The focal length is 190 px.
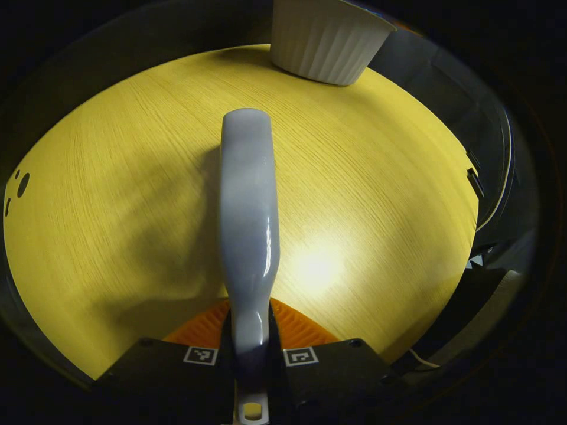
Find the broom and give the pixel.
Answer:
[248, 195]

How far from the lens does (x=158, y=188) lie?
134 millimetres

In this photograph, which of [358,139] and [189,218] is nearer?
[189,218]

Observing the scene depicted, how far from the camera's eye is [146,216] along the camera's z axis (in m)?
0.126

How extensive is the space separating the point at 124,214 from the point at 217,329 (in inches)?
5.14

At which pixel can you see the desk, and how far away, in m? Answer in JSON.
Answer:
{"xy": [111, 206], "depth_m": 0.117}

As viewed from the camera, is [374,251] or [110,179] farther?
[374,251]

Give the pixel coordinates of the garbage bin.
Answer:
(323, 42)

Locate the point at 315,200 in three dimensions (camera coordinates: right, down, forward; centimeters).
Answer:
(3.0, -1.3, 17.4)

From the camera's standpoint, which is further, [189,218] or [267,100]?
[267,100]

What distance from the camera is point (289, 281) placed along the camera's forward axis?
147 mm

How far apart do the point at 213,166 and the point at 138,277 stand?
0.129m

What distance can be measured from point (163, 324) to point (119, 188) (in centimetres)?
14.5

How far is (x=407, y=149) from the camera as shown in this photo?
0.817ft

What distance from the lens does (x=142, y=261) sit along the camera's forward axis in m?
0.117

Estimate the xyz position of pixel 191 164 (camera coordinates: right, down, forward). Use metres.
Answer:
(-0.080, -0.050, 0.148)

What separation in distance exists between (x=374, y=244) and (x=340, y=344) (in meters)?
0.136

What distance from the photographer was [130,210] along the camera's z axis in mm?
122

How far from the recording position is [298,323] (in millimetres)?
92

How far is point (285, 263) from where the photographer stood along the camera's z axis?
150 mm
